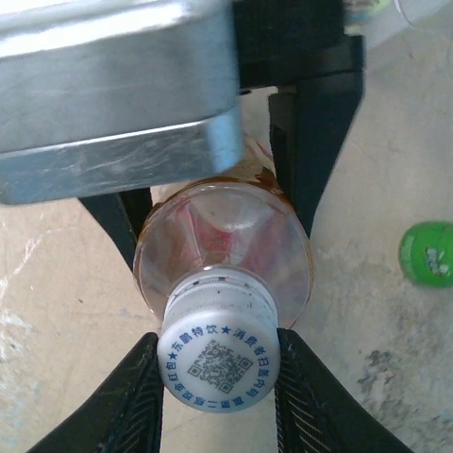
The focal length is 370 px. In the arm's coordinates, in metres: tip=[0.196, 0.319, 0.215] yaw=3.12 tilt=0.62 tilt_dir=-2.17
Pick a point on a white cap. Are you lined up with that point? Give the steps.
White cap: pixel (217, 363)
Spot straight below the gripper: (220, 350)
Offset right in the image ~ -0.005 m
Offset up in the image ~ 0.001 m
Image right, in the arm's axes = (cos(yaw), sin(yaw)) = (cos(3.12), sin(3.12)) = (-1.000, 0.022)
Image up, in the arm's axes = (-sin(yaw), cos(yaw)) = (-0.022, -1.000)
Move = offset right * image right + offset up * image up = -0.005 * (-1.000, 0.022) + 0.001 * (-0.022, -1.000) = (0.005, -0.001) m
Goal = tip + move = (0.196, 0.319) + (0.005, -0.001) = (0.201, 0.318) m
Distance to move = sqrt(0.005**2 + (-0.001)**2) = 0.005 m
Lined up (within 0.02 m)? 0.005 < 0.02, so yes
